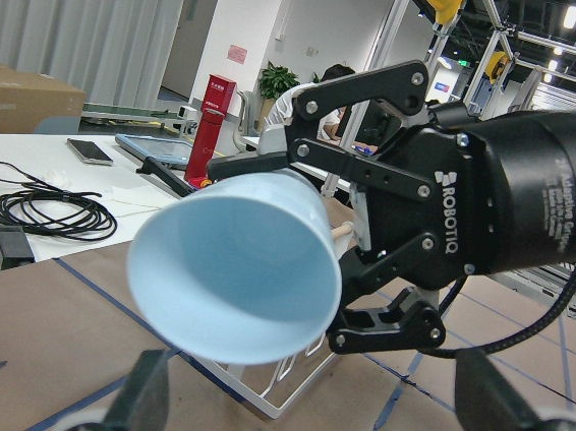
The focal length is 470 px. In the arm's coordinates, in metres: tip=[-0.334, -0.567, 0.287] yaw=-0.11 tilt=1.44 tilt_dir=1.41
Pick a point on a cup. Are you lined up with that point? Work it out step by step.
Cup: pixel (238, 278)
Going straight down, the gripper lands: below the image
Error right in the image ≈ -0.032 m
Error up in the image ≈ 0.058 m
Image right, in the arm's axes = (cos(yaw), sin(yaw)) = (cos(-0.11), sin(-0.11)) = (0.994, -0.110)
Image up, in the arm's axes = (-sin(yaw), cos(yaw)) = (0.110, 0.994)
Move = error right · image right + error up · image up = -0.032 · (0.994, -0.110) + 0.058 · (0.110, 0.994) = (-0.025, 0.061) m
New position = tip + move = (-0.334, -0.567) + (-0.025, 0.061) = (-0.359, -0.506) m
Length of the move = √((-0.025)² + 0.061²) = 0.066 m
Lined up (within 0.02 m)? 0.066 ≥ 0.02, so no
